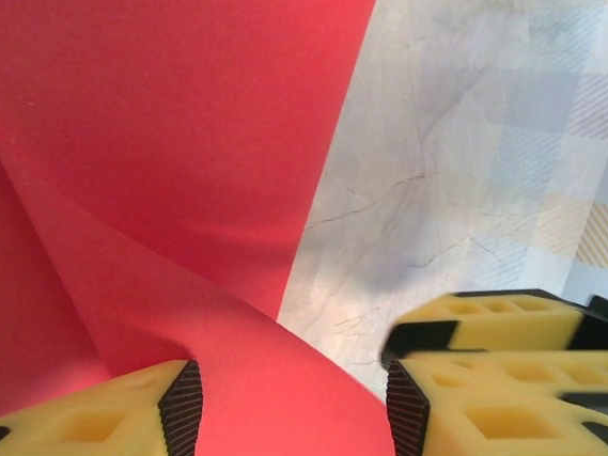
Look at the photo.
Relative to the camera, the paper at pixel <168, 125> sits at a depth of 0.092 metres.
In camera coordinates, pixel <504, 125> has a depth of 0.243 metres.
Of pixel <223, 352> and pixel <452, 390>, the one in front from the camera's view is pixel <452, 390>.
The z-distance from the camera to pixel <276, 368> is 0.136 metres.
Relative to the camera, pixel <134, 96> sits at a depth of 0.085 metres.
Relative to the camera, pixel <41, 194> sits at a depth of 0.077 metres.
As the crow flies, the paper at pixel <168, 125> to pixel <105, 240> is 0.029 metres.
